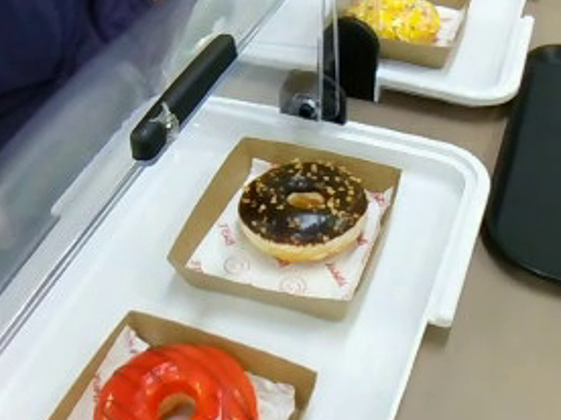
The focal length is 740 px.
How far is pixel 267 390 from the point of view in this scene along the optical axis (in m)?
0.44

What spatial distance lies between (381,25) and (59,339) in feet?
1.43

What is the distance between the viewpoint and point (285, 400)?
434 millimetres

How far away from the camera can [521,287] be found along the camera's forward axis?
51.3cm

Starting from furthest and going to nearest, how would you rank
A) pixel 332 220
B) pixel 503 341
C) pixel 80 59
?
pixel 80 59 > pixel 332 220 > pixel 503 341

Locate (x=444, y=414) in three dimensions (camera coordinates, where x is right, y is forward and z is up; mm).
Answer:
(103, 440, -127)

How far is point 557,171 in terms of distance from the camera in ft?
1.99

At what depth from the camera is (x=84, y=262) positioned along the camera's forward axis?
53.7 cm

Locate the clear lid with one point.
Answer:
[55, 232]

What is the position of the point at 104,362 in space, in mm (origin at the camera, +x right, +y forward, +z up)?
(-109, 441, -93)

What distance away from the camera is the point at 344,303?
474mm

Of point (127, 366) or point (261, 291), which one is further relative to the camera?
point (261, 291)

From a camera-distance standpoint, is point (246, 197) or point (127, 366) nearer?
point (127, 366)

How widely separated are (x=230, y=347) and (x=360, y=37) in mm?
324

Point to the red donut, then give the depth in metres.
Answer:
(177, 414), 0.416 metres

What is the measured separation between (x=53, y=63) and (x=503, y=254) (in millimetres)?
435

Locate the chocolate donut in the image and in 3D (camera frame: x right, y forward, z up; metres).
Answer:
[301,207], at (0.016, 0.540, 0.002)

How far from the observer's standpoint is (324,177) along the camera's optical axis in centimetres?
55.8

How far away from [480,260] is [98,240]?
290mm

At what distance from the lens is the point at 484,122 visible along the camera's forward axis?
25.91 inches
